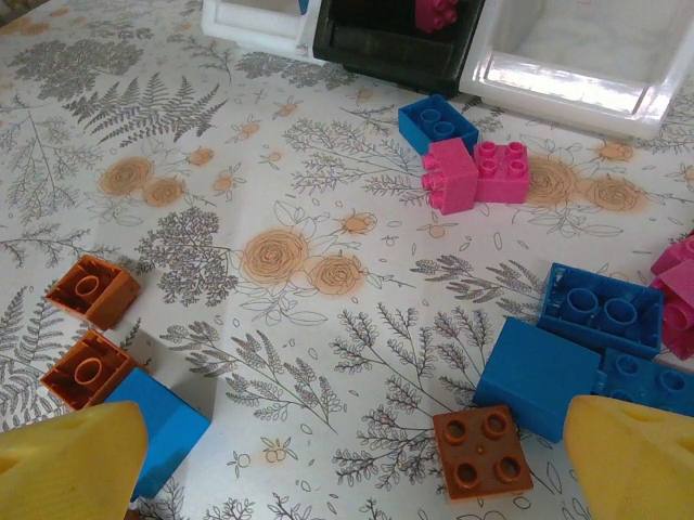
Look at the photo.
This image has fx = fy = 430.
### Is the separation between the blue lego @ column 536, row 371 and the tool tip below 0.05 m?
No

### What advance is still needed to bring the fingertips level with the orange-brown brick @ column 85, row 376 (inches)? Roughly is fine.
About 4 in along the axis.

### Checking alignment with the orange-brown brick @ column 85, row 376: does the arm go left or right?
Pretty sure it's left.

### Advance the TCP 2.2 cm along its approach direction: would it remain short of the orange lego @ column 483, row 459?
Yes

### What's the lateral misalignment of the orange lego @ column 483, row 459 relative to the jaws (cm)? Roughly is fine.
My estimate is 5 cm right.

